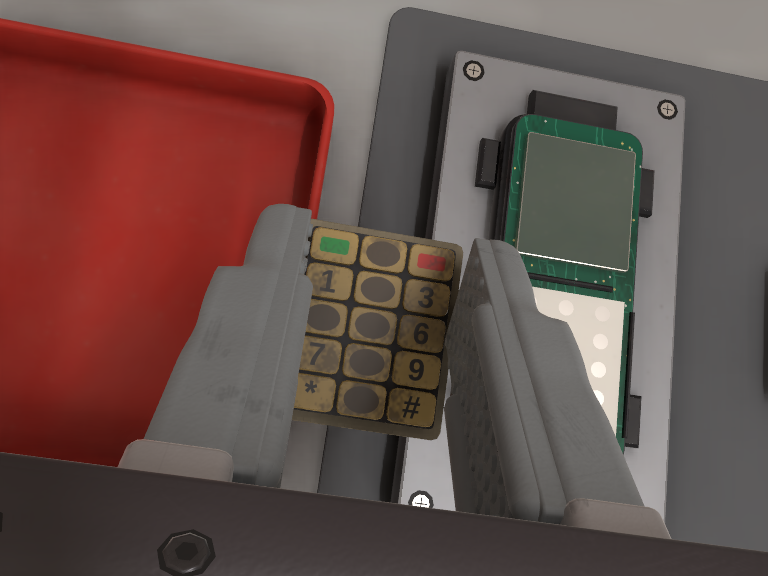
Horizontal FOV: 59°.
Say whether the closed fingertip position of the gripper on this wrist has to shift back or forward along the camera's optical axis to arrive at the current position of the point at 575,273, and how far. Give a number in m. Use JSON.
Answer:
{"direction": "forward", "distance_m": 0.056}

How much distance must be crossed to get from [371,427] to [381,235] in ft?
0.151

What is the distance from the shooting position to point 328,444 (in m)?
0.214

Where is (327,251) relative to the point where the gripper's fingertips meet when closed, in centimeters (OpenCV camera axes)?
(-1.3, -0.6, 0.6)

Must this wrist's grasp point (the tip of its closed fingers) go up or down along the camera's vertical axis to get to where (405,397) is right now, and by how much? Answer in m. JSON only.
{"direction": "down", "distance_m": 0.028}

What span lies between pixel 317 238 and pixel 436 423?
52mm

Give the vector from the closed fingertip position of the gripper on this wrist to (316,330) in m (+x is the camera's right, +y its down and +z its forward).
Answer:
(-0.015, 0.012, 0.002)

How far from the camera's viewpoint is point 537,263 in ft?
0.683

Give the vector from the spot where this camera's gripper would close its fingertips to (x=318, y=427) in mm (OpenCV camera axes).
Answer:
(-21, 47, 63)

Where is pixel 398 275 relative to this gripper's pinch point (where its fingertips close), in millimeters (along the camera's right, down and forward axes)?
(4, -1, 8)

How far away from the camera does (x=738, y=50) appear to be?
266 mm

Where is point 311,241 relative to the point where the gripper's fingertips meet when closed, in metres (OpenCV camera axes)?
(-0.017, -0.009, 0.007)

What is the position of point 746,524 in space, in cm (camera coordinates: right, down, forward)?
(12.1, 7.9, 22.7)

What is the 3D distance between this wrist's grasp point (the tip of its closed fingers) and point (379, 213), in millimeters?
81

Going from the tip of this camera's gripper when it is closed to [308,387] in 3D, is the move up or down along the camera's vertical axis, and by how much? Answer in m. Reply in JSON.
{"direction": "down", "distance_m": 0.025}

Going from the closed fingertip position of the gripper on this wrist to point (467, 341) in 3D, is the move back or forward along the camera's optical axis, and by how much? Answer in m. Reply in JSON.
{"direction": "back", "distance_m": 0.018}

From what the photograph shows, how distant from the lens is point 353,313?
0.157 m

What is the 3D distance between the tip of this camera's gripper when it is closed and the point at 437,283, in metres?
0.015

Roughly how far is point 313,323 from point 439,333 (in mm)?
29

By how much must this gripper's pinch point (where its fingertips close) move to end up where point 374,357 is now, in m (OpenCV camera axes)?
(-0.002, 0.018, 0.003)
